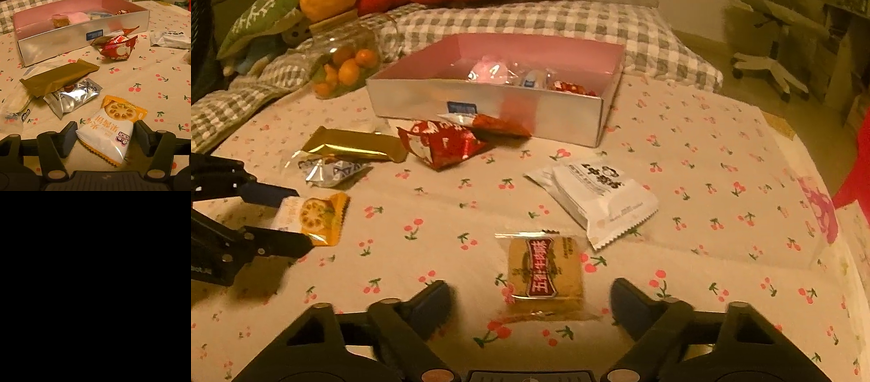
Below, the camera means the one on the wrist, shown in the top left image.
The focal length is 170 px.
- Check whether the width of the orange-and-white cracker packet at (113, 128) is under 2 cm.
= No.
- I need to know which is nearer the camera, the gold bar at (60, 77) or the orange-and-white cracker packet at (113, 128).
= orange-and-white cracker packet
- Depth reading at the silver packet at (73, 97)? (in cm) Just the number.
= 18.1
